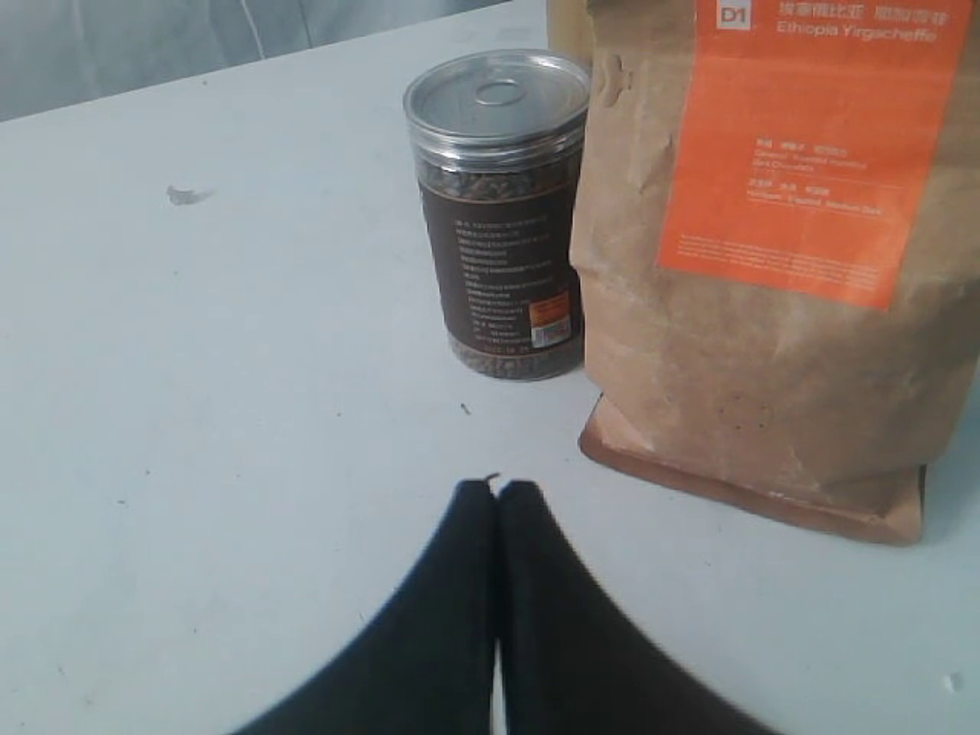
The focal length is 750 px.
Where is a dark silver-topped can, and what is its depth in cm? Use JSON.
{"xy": [499, 213], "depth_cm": 27.1}
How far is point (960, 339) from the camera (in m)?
0.206
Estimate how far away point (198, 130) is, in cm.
58.2
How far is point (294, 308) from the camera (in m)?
0.391
